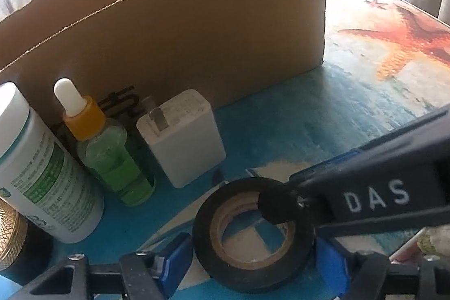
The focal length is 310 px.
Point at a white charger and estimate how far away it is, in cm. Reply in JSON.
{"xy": [183, 138], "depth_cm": 17.2}
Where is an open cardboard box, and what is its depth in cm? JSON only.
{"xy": [169, 33], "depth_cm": 16.7}
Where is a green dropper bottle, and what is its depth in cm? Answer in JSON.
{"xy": [108, 155], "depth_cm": 15.3}
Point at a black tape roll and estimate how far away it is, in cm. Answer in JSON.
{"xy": [255, 248], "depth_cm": 16.0}
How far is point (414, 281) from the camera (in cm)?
7.8
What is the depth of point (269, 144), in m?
0.208
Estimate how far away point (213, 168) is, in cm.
20.2
